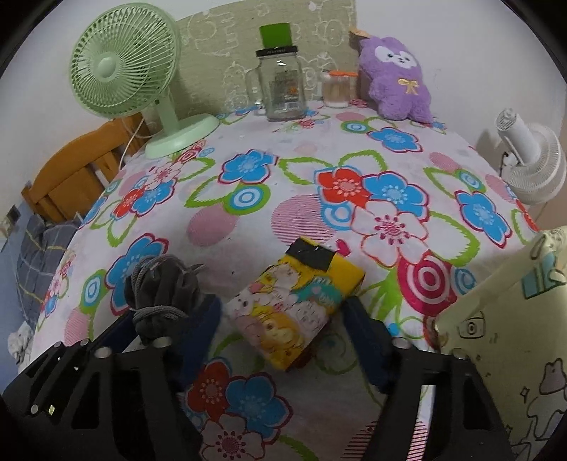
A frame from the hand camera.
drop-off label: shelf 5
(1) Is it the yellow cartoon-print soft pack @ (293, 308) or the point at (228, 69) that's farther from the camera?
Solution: the point at (228, 69)
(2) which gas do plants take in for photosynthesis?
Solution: Carbon dioxide
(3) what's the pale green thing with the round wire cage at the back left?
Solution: It's a fan on a stand.
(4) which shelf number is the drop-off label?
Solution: The drop-off is shelf 5.
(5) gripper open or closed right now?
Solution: The gripper is open.
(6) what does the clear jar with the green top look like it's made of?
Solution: Glass or clear plastic
